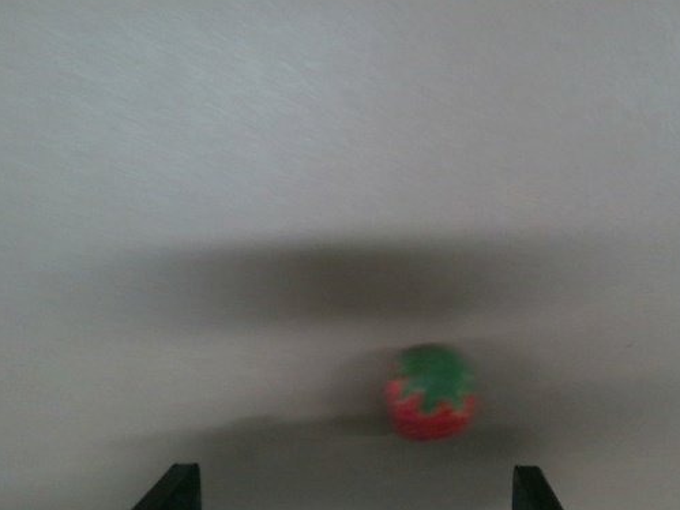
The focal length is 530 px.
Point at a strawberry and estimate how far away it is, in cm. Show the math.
Location: (431, 400)
Endpoints: (422, 345), (436, 438)
Size in pixels = √((436 − 422)² + (438 − 345)²) = 94 px
Actual size ≈ 3.2 cm
Distance = focal length × actual size / size in pixels = 530 × 3.2 / 94 = 18.0 cm
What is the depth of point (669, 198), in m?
0.197
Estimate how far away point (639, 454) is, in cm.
21.7
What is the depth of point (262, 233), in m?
0.182
